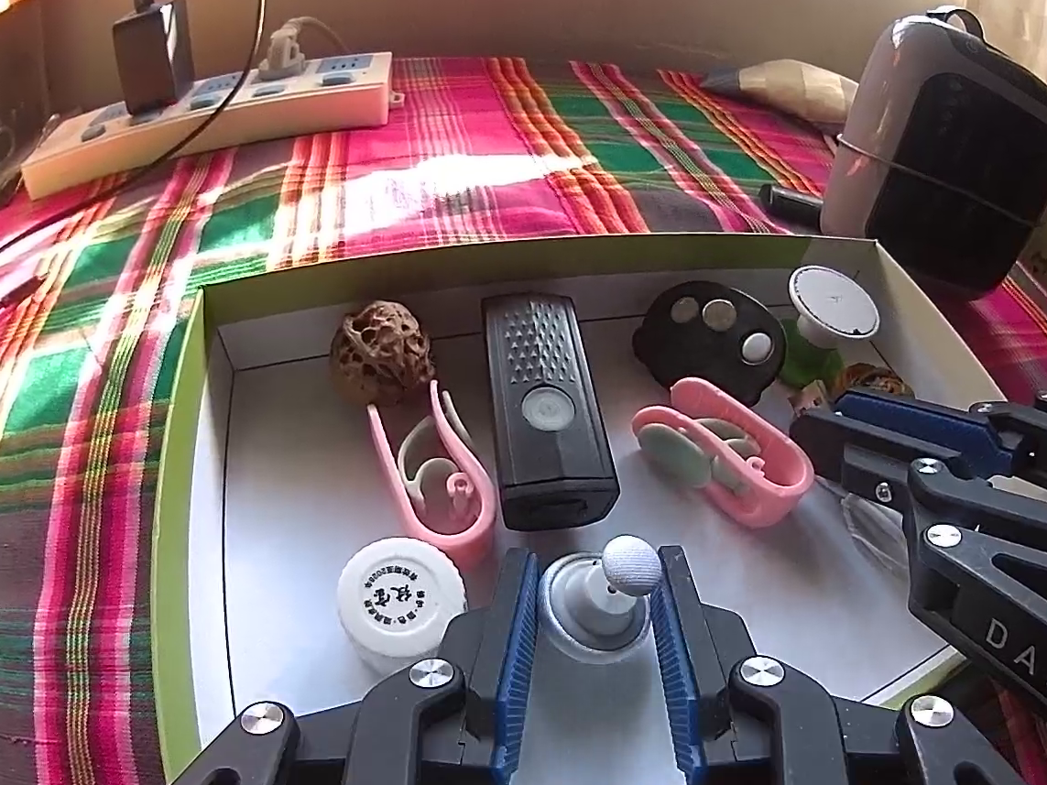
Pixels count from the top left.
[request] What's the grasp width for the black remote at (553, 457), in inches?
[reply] 1.0 in
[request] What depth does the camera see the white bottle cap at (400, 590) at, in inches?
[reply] 4.2 in
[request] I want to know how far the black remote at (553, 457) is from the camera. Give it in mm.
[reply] 128 mm
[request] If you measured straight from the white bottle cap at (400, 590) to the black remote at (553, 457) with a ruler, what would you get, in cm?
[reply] 4.5 cm
